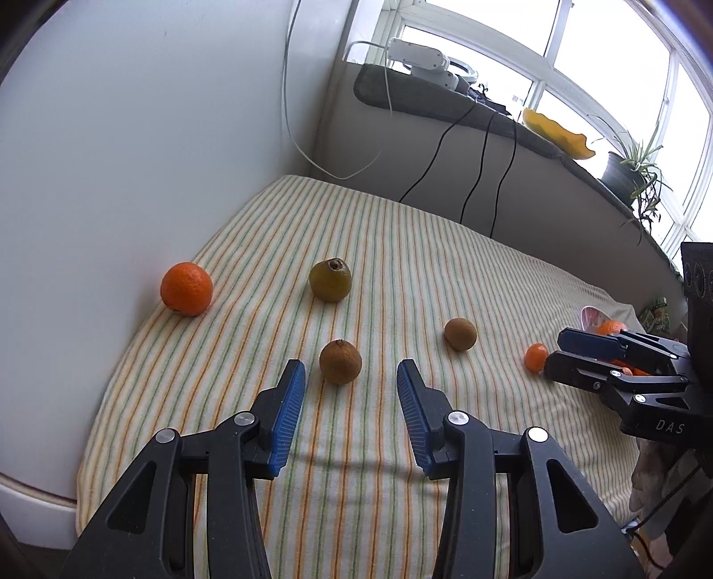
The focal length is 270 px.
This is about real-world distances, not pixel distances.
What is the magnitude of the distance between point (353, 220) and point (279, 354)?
193mm

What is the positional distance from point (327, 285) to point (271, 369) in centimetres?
7.5

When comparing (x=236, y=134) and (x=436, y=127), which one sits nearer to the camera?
(x=236, y=134)

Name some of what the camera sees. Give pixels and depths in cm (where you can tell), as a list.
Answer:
- striped cloth [401, 250]: 28.9 cm
- orange [186, 289]: 15.7 cm
- yellow dish [557, 129]: 36.9 cm
- green-brown fruit [330, 280]: 20.4 cm
- power strip [418, 57]
- white wall [133, 132]

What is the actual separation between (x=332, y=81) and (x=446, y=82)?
0.702ft

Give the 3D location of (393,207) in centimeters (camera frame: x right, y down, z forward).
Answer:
(5.7, -12.1, 35.7)

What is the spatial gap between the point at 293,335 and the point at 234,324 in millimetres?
43

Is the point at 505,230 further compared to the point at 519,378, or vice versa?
the point at 505,230

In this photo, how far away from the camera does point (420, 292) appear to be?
24.9 cm

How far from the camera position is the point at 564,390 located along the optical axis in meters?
0.199

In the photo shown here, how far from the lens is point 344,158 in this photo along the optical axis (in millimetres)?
486

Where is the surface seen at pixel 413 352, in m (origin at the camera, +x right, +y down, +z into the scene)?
(0.046, 0.042, 0.200)

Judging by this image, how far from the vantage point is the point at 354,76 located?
0.383 metres

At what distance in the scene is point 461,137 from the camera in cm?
41.4

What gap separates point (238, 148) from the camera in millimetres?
220

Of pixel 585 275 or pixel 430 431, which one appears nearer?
pixel 430 431

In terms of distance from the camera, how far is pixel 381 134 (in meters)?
0.442

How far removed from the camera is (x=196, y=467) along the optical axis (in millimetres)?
60
